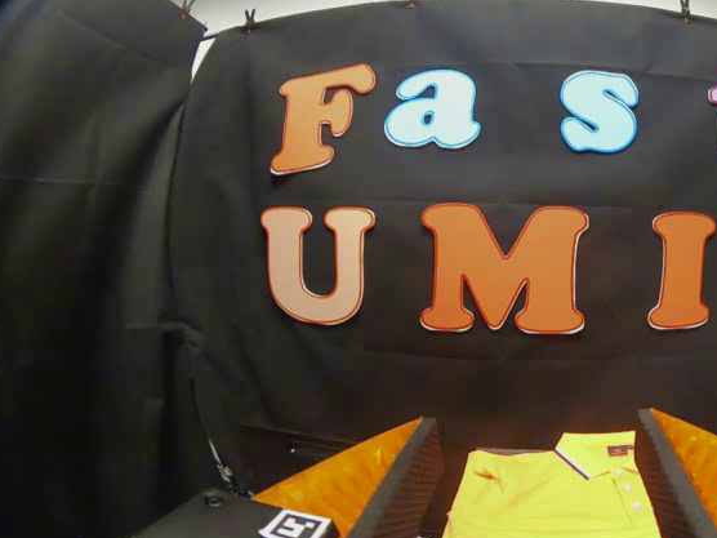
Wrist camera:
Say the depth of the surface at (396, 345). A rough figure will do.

38in

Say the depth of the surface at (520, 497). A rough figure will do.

18in

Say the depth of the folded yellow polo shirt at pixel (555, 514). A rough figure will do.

16in

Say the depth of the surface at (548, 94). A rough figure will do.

33in

